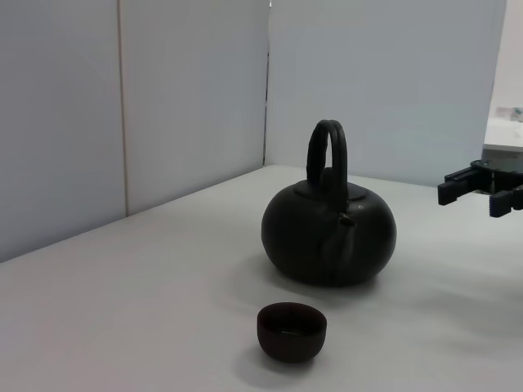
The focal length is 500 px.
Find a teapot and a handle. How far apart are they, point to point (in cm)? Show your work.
Teapot: pixel (329, 229), depth ≈ 43.8 cm
Handle: pixel (328, 126), depth ≈ 46.8 cm
Difference across the image ≈ 9.4 cm
Depth difference = 46.8 − 43.8 = 3.0 cm
Total distance = √(difference across the image² + depth difference²) = √(9.4² + 3.0²) = 9.9 cm
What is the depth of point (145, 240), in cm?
59.0
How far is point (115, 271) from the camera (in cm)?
50.7
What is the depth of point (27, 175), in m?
0.530
